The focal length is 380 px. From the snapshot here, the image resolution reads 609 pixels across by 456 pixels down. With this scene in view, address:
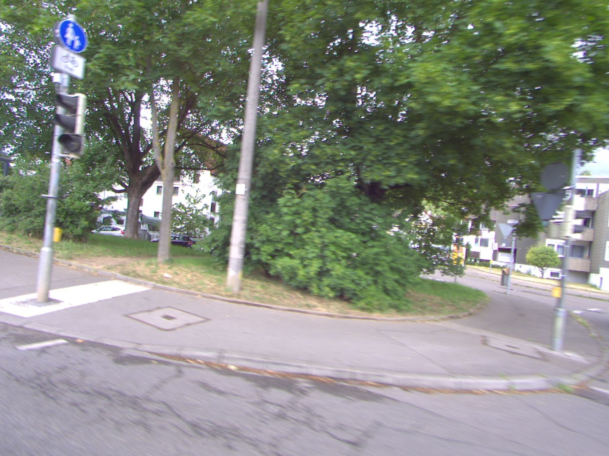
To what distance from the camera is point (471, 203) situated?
52.6 ft

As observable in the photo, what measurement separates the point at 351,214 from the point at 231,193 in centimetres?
293

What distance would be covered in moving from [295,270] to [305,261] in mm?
391

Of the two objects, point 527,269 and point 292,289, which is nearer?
point 292,289

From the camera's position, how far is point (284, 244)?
29.1 ft

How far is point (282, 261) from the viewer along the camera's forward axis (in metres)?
8.77

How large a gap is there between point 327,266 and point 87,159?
841 centimetres

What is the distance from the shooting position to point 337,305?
7839 mm

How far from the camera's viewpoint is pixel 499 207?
1537 centimetres

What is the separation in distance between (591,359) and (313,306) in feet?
18.0

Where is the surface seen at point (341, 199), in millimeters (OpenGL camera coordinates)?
(806, 595, -8330)

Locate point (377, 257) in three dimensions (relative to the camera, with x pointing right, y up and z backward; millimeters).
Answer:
(1613, -622, -8372)

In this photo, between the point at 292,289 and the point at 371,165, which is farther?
the point at 292,289

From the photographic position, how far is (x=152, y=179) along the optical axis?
2083 centimetres

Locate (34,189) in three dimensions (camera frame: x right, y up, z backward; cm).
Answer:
(-774, 105, -1057)

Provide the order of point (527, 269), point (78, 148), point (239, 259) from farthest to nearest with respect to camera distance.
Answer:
point (527, 269), point (239, 259), point (78, 148)

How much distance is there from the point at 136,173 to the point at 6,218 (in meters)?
8.43

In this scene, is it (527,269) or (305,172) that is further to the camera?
(527,269)

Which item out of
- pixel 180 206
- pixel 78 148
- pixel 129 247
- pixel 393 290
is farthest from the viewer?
pixel 180 206

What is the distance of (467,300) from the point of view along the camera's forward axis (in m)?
13.4

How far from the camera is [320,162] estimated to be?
929 cm

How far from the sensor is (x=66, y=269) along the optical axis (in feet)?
25.9

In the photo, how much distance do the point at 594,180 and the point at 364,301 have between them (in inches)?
1557
